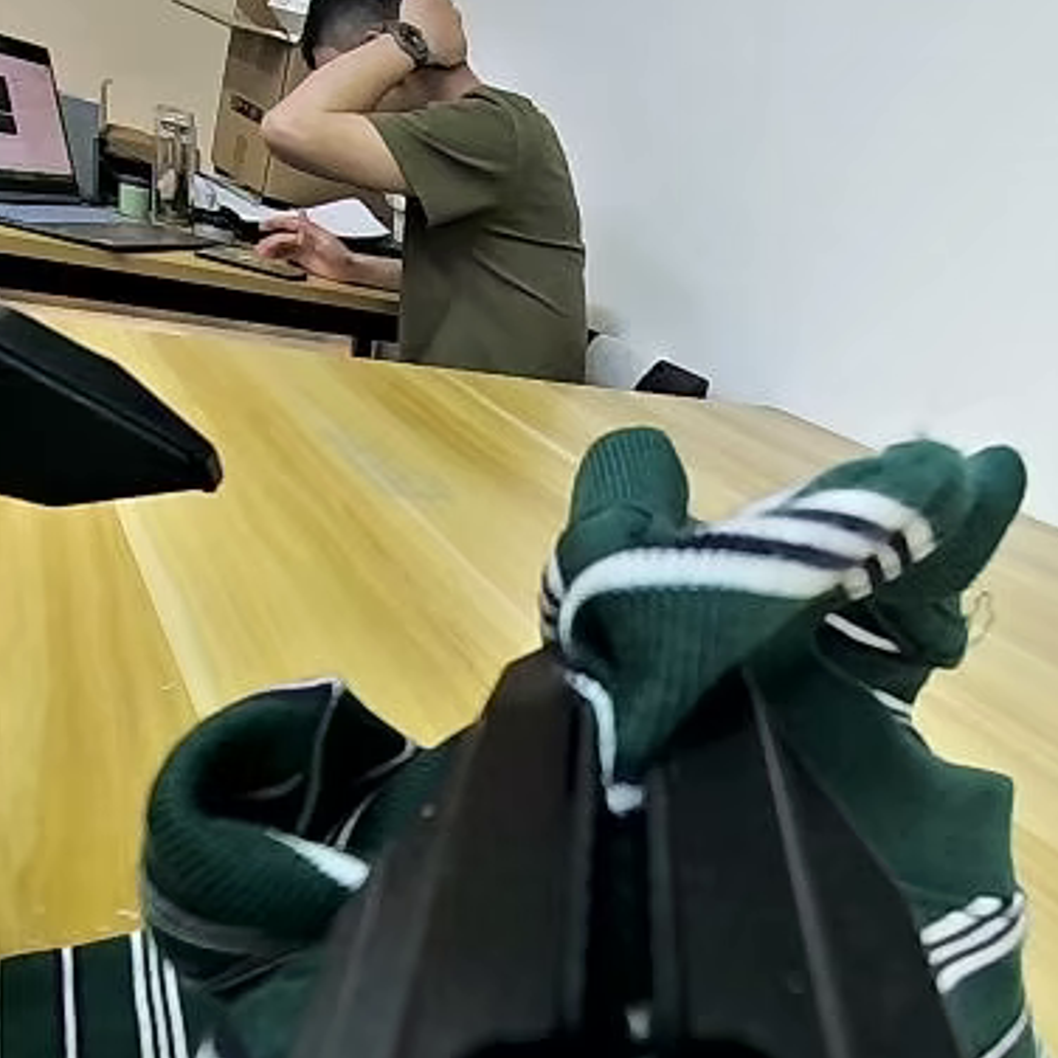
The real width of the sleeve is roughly 5.6 in.
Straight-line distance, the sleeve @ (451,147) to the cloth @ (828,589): 43.4 in.
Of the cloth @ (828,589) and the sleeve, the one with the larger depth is the sleeve.
